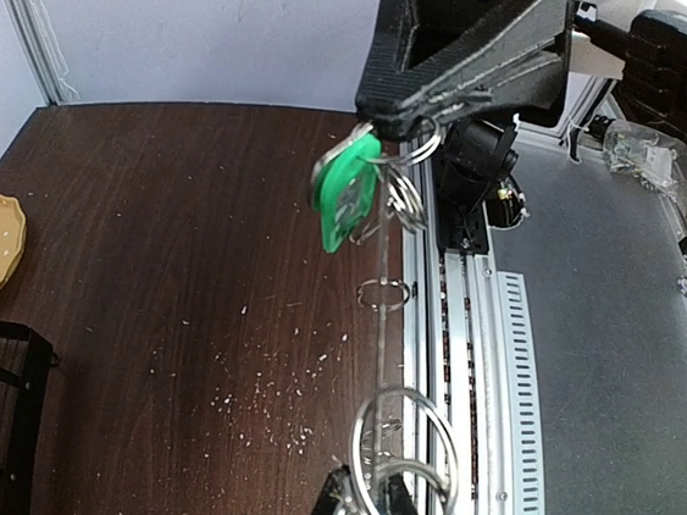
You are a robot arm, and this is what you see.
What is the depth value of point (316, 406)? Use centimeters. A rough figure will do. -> 40 centimeters
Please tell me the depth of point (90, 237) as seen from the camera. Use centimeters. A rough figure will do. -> 48 centimeters
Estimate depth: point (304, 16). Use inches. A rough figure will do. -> 22 inches
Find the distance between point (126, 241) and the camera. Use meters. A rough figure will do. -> 0.48 meters
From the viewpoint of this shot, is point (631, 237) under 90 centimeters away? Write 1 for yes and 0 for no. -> 1
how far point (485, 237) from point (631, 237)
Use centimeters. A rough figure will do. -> 30 centimeters
